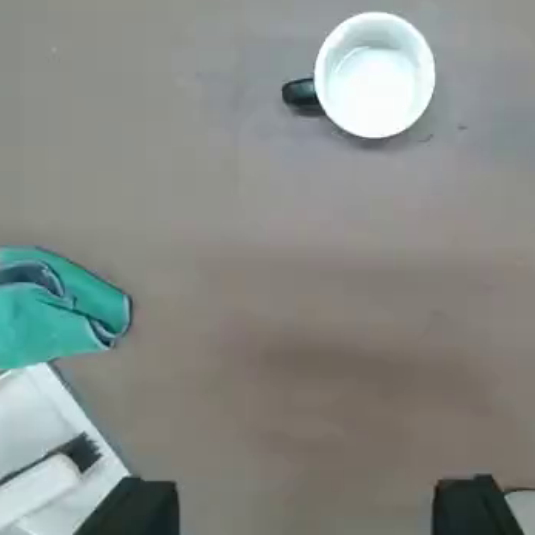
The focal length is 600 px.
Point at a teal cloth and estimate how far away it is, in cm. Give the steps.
Pixel: (40, 309)
Edges: (33, 248), (55, 356)
Apparent span = sqrt((55 - 33)^2 + (356 - 248)^2) = 110 px
Actual span ≈ 10.7 cm
Distance from the camera = focal length * actual span / apparent span = 600 * 10.7 / 110 = 58.4 cm
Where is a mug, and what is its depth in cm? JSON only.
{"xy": [372, 82], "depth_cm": 54.3}
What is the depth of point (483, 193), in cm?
57.7
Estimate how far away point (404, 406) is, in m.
0.632
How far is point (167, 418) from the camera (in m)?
0.637
